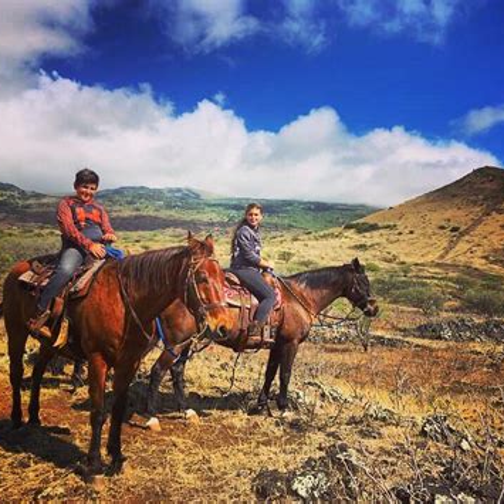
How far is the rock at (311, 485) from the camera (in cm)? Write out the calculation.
Edge pixels: (290, 485), (328, 485)
True span ≈ 39.1 cm
Apparent span = 328 - 290 = 38 px
Focal length ≈ 450 px
Depth = focal length · true span / apparent span = 450 · 39.1 / 38 = 463.0 cm
